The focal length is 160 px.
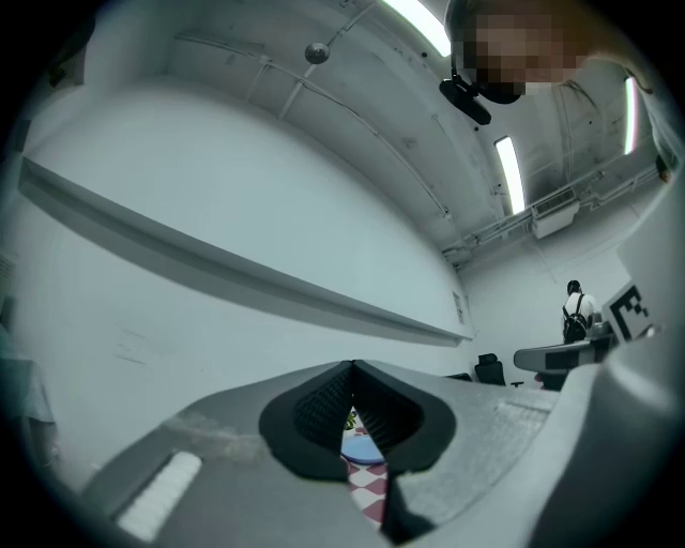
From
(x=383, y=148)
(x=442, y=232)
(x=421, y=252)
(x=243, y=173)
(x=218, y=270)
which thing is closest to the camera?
(x=218, y=270)

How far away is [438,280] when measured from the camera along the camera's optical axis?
6.554 feet

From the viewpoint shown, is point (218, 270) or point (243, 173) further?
point (243, 173)

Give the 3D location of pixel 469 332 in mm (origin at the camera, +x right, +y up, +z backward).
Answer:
(2116, -953, -2288)

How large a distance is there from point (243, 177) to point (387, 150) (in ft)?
5.038

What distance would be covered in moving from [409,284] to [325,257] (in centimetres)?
87.3

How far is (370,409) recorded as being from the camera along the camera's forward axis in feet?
0.276

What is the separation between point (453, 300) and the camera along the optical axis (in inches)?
85.83

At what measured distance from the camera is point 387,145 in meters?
1.342

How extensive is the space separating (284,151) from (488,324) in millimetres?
3853

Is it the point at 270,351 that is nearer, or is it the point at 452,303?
the point at 270,351

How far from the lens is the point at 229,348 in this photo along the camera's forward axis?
1.848 feet

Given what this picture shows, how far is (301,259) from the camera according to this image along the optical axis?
0.773 m

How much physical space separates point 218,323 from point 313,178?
3.730 ft

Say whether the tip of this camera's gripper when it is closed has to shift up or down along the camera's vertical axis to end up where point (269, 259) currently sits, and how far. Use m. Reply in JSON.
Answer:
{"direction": "up", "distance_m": 0.129}

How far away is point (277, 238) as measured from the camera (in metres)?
0.732

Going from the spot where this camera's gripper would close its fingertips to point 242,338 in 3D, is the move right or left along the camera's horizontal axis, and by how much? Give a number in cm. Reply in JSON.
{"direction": "left", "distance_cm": 46.2}

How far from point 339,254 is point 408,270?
2.703 ft

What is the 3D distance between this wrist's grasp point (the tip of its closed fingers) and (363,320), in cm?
103.7

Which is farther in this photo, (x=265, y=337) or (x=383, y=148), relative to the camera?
(x=383, y=148)

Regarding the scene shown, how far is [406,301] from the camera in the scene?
125.0cm

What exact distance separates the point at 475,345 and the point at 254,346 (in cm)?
342.6

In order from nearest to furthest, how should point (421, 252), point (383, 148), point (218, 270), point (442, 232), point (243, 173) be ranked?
point (218, 270) < point (243, 173) < point (383, 148) < point (421, 252) < point (442, 232)

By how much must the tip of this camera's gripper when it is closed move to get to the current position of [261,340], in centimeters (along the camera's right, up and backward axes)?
(-39.3, -24.1, -55.2)

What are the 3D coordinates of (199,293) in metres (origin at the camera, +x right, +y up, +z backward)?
(-0.634, -0.074, -0.557)

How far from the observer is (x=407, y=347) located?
1309 mm

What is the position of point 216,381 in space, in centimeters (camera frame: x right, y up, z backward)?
(-51.6, -42.1, -47.5)
